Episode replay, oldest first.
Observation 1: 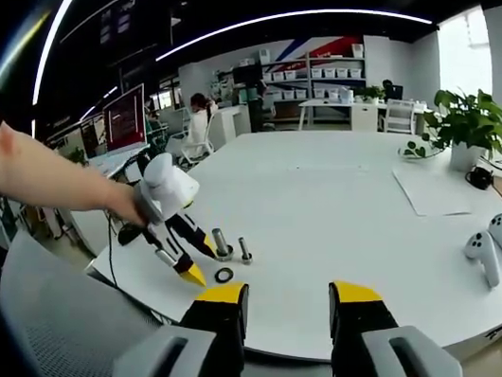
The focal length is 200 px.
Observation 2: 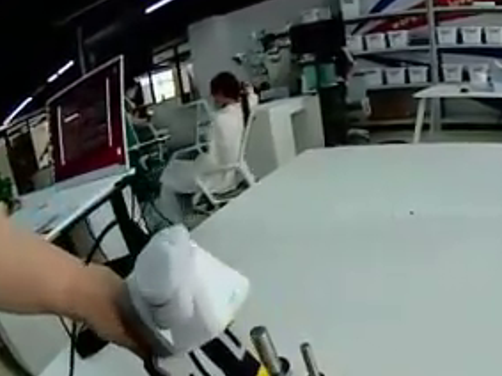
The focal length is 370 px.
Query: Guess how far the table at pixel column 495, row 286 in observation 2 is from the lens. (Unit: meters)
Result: 0.384 m.
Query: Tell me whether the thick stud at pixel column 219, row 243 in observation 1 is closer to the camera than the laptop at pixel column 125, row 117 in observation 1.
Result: Yes.
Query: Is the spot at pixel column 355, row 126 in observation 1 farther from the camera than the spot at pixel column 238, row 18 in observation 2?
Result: No.
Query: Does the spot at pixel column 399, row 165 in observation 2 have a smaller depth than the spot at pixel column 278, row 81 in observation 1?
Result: Yes.
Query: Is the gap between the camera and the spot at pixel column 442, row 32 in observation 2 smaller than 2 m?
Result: No.
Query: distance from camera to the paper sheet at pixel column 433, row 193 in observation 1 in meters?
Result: 0.401 m.
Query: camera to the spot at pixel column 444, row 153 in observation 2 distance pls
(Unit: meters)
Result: 0.993 m.
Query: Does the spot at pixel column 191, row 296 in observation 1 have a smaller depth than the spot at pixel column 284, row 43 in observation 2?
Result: Yes.
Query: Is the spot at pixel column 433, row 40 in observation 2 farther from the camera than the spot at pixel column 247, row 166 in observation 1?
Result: Yes.
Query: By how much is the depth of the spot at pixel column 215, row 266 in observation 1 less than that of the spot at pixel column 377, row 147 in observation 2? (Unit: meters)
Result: 0.833 m.
